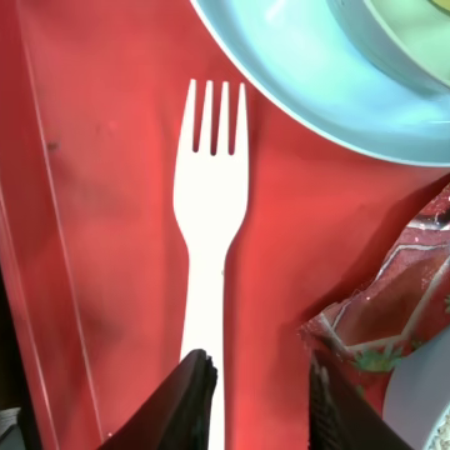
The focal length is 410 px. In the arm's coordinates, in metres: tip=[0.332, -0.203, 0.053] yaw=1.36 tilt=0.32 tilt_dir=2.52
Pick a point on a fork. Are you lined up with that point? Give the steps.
Fork: at (215, 225)
Going straight down, the gripper lands at: (238, 290)
Error right in the picture ≈ -0.008 m
Error up in the picture ≈ 0.025 m
Picture right, in the arm's axes = (cos(yaw), sin(yaw)) = (cos(1.36), sin(1.36)) = (0.209, 0.978)
Picture up, in the arm's axes = (-sin(yaw), cos(yaw)) = (-0.978, 0.209)
Move = error right × picture right + error up × picture up = -0.008 × (0.209, 0.978) + 0.025 × (-0.978, 0.209) = (-0.026, -0.003) m
Goal = tip + move = (0.332, -0.203) + (-0.026, -0.003) = (0.306, -0.206) m
Distance to move = √((-0.026)² + (-0.003)²) = 0.026 m
Lined up (within 0.02 m)? 0.026 ≥ 0.02, so no
